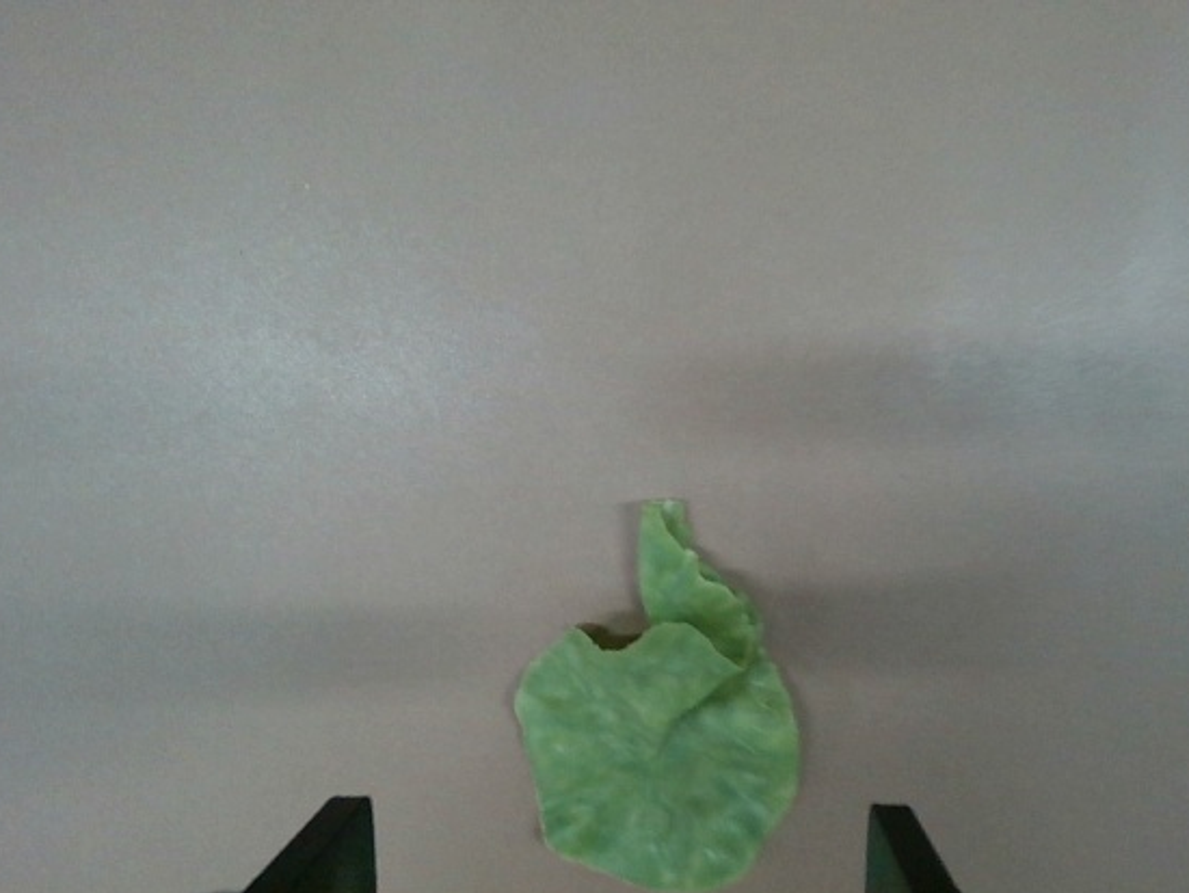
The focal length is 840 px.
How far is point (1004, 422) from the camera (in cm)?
30.8
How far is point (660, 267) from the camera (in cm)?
29.3
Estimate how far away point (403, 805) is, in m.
0.322
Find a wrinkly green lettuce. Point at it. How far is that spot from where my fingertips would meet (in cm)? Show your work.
Where the fingertips would meet: pixel (622, 844), depth: about 16.4 cm
Wrinkly green lettuce: pixel (660, 740), depth: about 31.3 cm
Forward = object depth - fingertip depth = 31.3 - 16.4 = 14.9 cm
Right of the fingertips: about 0.5 cm
Down from the fingertips: about 1.7 cm
Total distance = sqrt(forward^2 + right^2 + down^2) = sqrt(14.9^2 + 0.5^2 + 1.7^2) = 15.0 cm
